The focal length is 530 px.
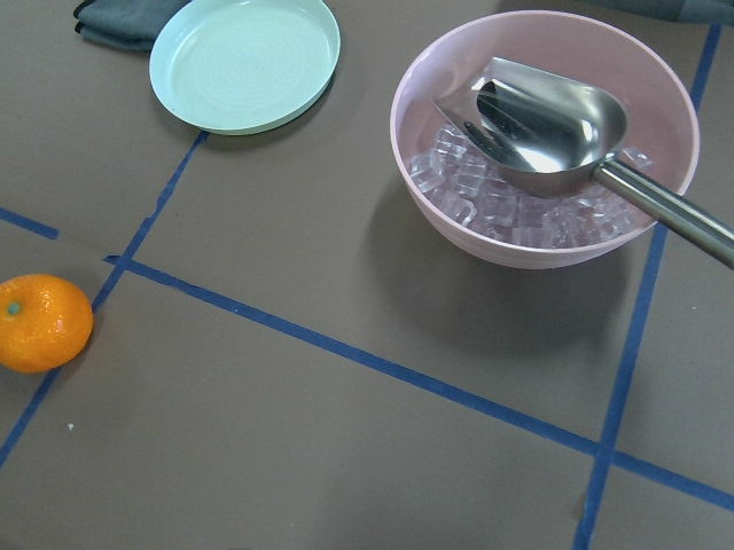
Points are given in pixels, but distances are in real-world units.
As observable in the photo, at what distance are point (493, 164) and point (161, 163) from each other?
307mm

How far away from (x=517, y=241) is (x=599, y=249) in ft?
0.190

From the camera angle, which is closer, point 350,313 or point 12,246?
point 350,313

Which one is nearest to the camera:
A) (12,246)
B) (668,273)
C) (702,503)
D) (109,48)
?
(702,503)

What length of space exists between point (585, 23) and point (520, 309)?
8.57 inches

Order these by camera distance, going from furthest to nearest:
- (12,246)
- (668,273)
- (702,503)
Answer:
1. (12,246)
2. (668,273)
3. (702,503)

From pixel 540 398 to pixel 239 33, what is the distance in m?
0.444

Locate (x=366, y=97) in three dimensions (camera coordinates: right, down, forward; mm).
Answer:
(-2, -163, 494)

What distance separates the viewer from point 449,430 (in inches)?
14.78

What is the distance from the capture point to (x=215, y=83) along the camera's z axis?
1.679 ft

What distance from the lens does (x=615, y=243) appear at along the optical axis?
12.66 inches

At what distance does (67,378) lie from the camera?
1.364 feet

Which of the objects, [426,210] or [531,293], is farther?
[531,293]

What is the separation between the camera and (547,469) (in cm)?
36.0

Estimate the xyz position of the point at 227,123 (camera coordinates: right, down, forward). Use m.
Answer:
(-0.130, -0.138, 0.488)

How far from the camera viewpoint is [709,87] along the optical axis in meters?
0.463

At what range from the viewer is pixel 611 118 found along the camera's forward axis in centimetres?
34.3

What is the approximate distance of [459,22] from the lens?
1.700 ft

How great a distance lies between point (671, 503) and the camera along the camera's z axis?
34.5 cm

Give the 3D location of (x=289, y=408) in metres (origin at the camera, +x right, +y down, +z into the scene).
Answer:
(-0.058, 0.100, 0.392)

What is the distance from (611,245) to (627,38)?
16.5 cm

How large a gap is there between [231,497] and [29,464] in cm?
15.8

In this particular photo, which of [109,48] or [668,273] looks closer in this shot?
[668,273]
